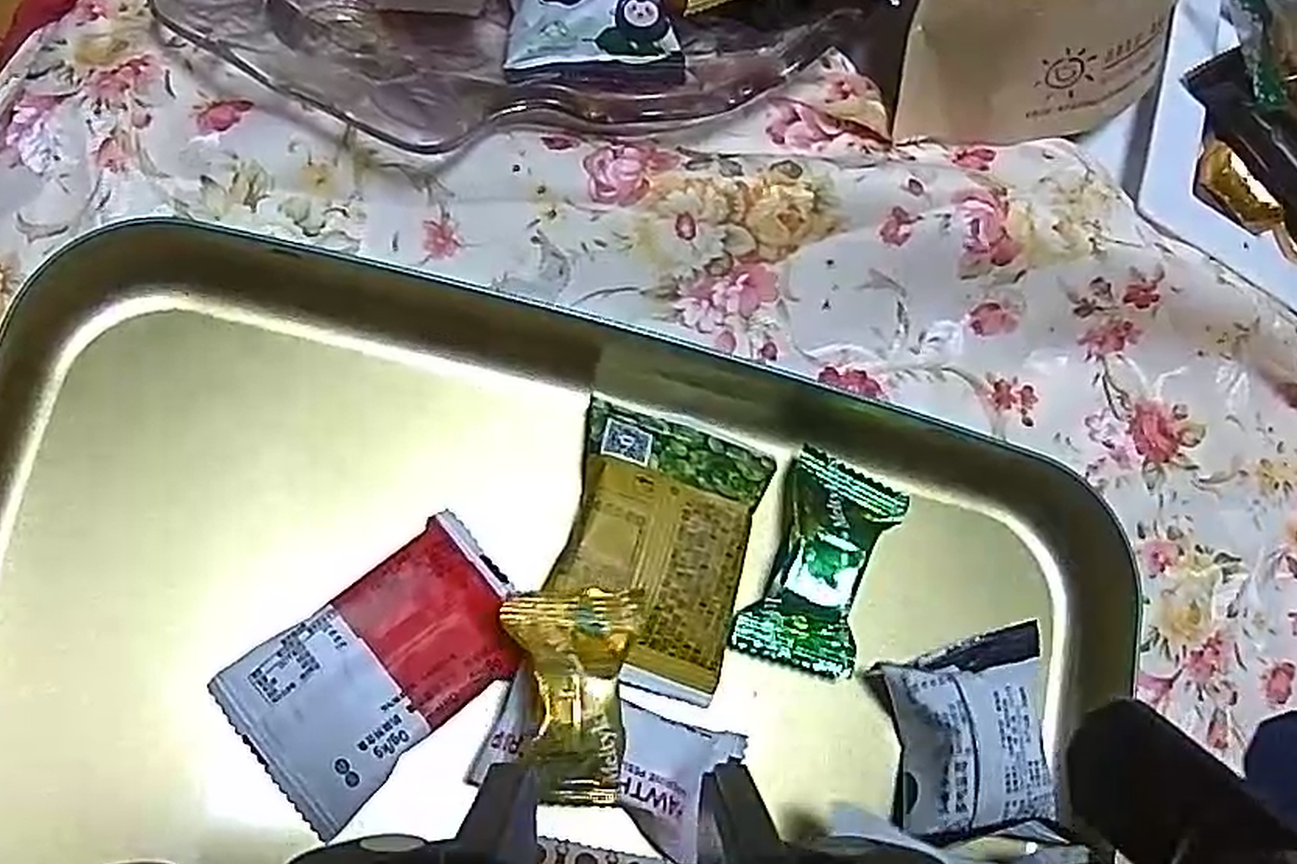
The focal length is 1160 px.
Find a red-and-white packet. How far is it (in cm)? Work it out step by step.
Position in the image: (380, 668)
Edge pixels: (260, 767), (505, 585)
Size in pixels = sqrt((505 - 260)**2 + (767 - 585)**2) = 305 px
Physical size ~ 7.5 cm
Distance = focal length * physical size / size in pixels = 1160 * 7.5 / 305 = 28.5 cm
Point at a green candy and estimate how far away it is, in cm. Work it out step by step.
Position in the image: (813, 579)
Edge pixels: (787, 666), (853, 469)
Size in pixels = sqrt((853 - 787)**2 + (666 - 469)**2) = 208 px
Physical size ~ 5.7 cm
Distance = focal length * physical size / size in pixels = 1160 * 5.7 / 208 = 31.8 cm
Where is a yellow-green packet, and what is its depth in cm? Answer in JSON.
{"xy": [657, 550], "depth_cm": 29.4}
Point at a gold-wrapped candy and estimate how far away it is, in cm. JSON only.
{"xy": [573, 676], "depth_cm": 27.6}
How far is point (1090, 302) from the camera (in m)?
0.335
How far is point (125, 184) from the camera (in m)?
0.290
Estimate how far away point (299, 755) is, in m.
0.266
